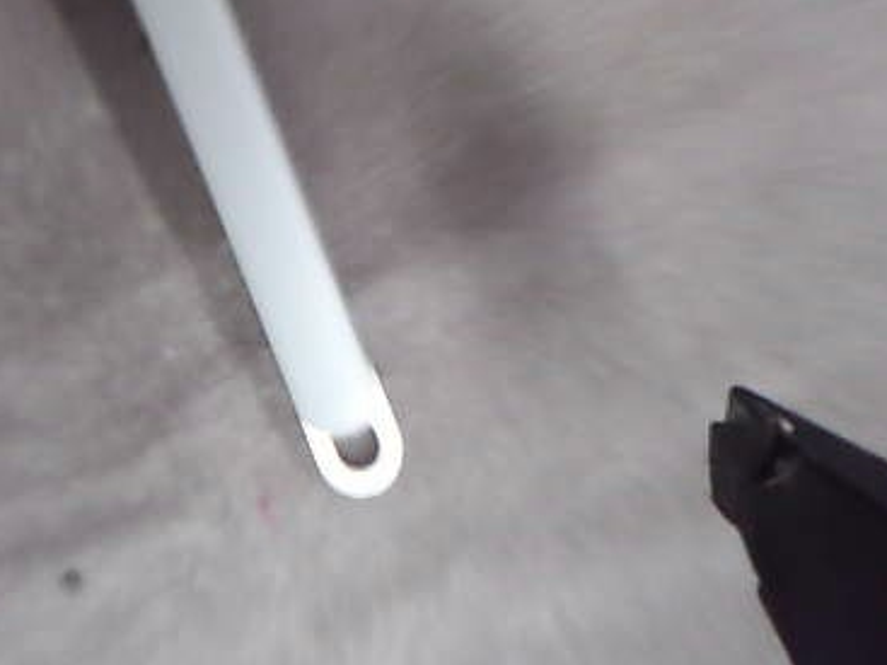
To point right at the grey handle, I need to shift three centimetres to the left and one centimetre up.
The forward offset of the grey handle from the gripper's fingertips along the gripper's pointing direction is thirteen centimetres.
